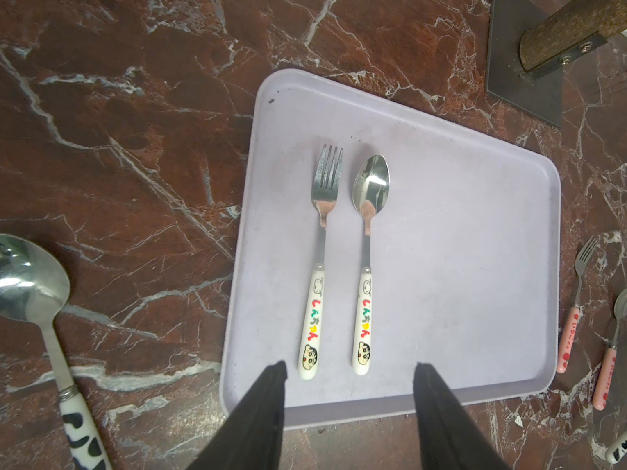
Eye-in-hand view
Q: how much left or right till im lined up with the fork at (319, 267)
In centimetres, please.
A: 2.5 to the left
Q: The cow-patterned spoon at (21, 272), relative to the gripper: left side or right side?
A: left
